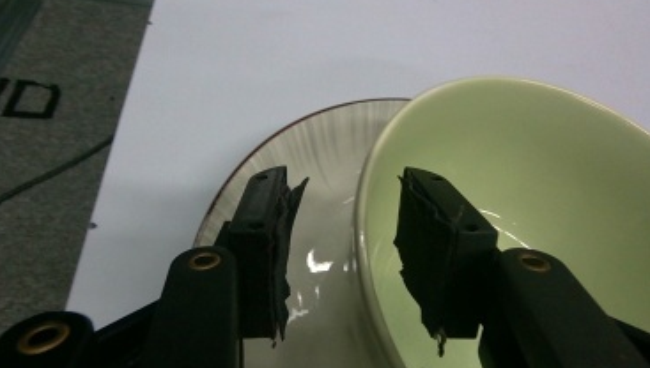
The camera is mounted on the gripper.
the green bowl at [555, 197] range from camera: 159 mm
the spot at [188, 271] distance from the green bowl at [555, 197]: 150 mm
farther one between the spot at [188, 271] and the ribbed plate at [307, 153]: the ribbed plate at [307, 153]
